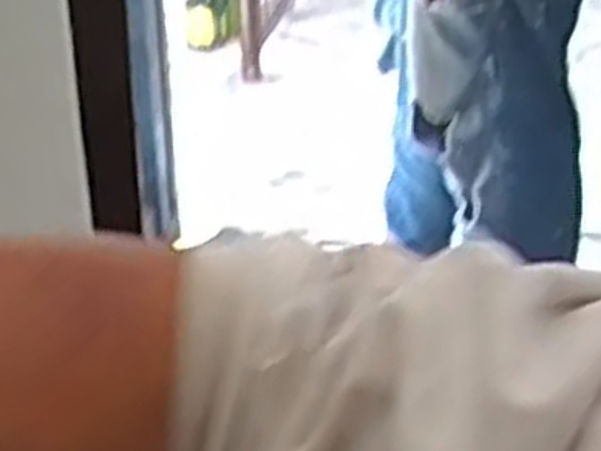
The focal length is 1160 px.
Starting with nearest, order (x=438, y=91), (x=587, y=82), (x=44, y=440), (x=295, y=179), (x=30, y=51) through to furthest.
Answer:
(x=44, y=440)
(x=30, y=51)
(x=438, y=91)
(x=295, y=179)
(x=587, y=82)

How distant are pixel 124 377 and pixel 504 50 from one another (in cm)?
82.9

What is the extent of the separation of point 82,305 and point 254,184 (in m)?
1.743

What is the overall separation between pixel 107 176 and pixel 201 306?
0.673 metres

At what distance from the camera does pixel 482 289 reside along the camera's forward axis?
0.233m

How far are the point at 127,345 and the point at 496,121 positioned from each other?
0.853 m

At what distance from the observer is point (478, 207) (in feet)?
3.630

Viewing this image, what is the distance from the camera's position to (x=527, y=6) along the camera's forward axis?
101.0cm

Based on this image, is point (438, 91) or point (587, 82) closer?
point (438, 91)

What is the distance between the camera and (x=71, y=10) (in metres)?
0.870

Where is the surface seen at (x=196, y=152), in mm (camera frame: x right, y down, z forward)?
(-194, -136, 2159)

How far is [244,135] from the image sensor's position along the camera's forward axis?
216.3 cm

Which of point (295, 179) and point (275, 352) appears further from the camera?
point (295, 179)

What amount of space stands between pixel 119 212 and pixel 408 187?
566 millimetres

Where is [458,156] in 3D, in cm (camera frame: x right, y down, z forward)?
(14.1, -6.3, 109.6)

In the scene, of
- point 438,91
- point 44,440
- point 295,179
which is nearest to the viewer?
point 44,440

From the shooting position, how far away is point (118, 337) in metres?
0.253

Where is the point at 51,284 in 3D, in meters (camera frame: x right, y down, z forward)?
(-0.054, 0.013, 0.249)

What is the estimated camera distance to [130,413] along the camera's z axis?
9.81 inches

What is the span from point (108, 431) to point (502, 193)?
889 millimetres

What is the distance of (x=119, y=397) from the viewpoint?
0.816 ft

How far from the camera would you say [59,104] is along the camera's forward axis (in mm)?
892

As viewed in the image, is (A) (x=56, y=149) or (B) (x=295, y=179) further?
(B) (x=295, y=179)
